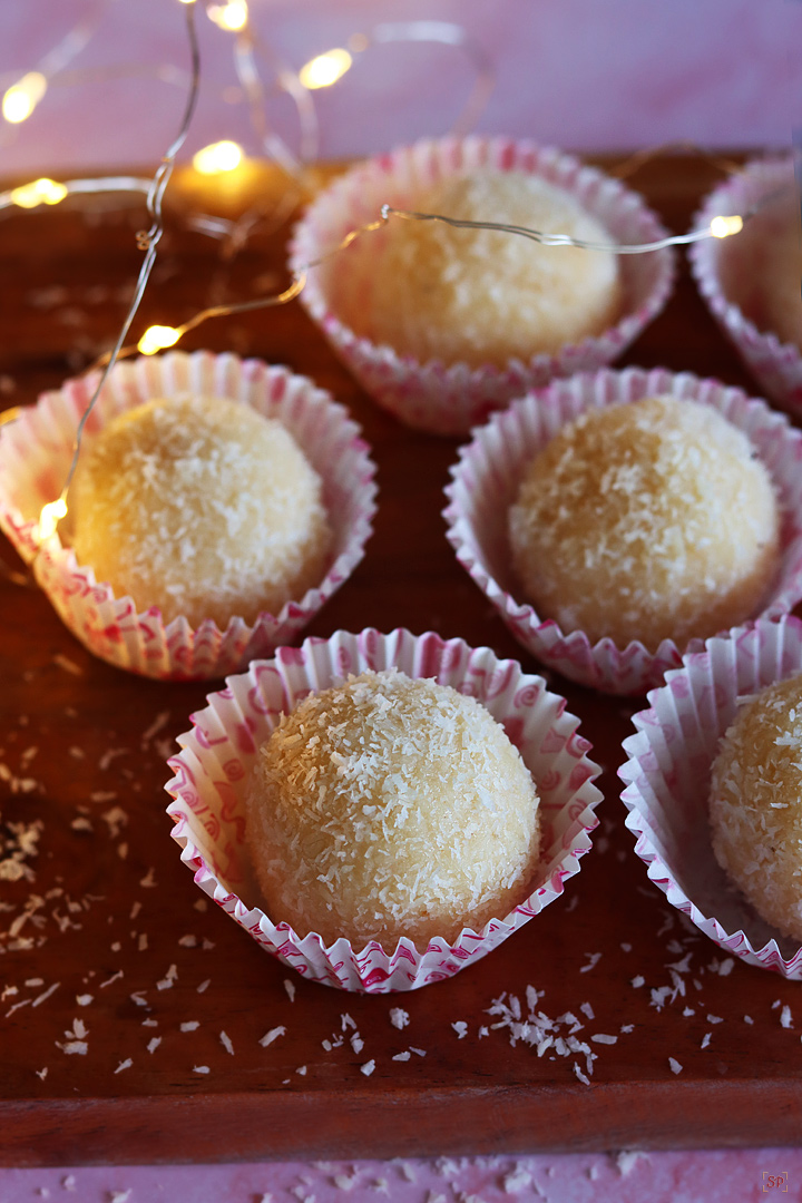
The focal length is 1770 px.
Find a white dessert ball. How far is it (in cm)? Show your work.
Location: (480, 274)
Opposite edges: (329, 286), (617, 262)
Apparent size = sqrt((617 - 329)^2 + (286 - 262)^2) = 289 px
True size ≈ 4.3 cm
Depth = focal length * true size / apparent size = 1770 * 4.3 / 289 = 26.3 cm
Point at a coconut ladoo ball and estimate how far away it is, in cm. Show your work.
Location: (391, 813)
Opposite edges: (246, 807), (538, 821)
Apparent size = sqrt((538 - 246)^2 + (821 - 807)^2) = 292 px
True size ≈ 3.3 cm
Depth = focal length * true size / apparent size = 1770 * 3.3 / 292 = 20.0 cm
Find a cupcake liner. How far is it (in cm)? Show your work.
Location: (321, 670)
Opposite edges: (169, 810), (599, 770)
Apparent size = sqrt((599 - 169)^2 + (810 - 770)^2) = 432 px
True size ≈ 5.3 cm
Depth = focal length * true size / apparent size = 1770 * 5.3 / 432 = 21.7 cm
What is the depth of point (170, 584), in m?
0.228
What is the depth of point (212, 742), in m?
0.217
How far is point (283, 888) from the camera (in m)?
0.203
